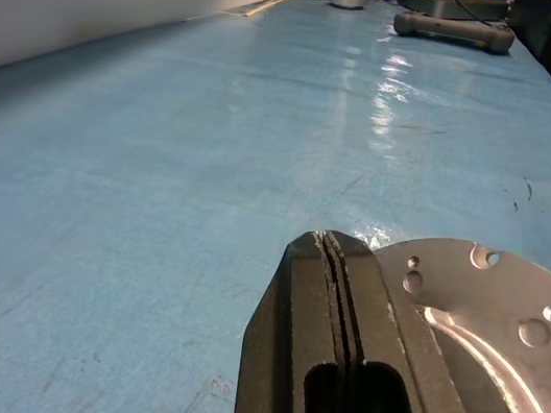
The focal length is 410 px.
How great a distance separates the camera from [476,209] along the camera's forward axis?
0.988 feet

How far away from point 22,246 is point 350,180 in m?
0.226

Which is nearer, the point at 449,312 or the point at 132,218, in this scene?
the point at 449,312

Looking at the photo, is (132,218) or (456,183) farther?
(456,183)

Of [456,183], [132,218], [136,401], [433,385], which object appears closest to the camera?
[433,385]

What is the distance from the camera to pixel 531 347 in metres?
0.100

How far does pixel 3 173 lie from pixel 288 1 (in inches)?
33.55

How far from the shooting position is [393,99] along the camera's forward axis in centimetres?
47.8

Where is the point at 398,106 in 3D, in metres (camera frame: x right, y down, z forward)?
(0.138, -0.112, 0.460)

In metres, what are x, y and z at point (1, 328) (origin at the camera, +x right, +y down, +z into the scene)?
(-0.127, 0.057, 0.192)

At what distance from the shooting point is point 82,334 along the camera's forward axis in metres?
0.192

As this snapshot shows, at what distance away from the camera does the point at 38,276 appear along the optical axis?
22.0 centimetres

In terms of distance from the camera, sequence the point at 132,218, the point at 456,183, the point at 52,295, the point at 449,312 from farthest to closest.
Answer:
the point at 456,183 > the point at 132,218 > the point at 52,295 > the point at 449,312

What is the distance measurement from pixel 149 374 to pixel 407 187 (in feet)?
0.761

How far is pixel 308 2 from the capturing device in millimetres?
985

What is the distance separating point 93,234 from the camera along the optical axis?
0.825 feet

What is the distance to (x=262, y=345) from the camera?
6.6 centimetres

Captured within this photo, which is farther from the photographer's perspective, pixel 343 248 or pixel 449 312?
pixel 449 312

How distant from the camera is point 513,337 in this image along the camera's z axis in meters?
0.102

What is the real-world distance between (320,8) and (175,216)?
0.816m

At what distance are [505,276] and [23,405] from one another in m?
0.181

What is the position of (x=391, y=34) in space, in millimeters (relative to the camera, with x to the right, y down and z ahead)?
(222, -328, 777)

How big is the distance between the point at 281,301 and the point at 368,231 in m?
0.207
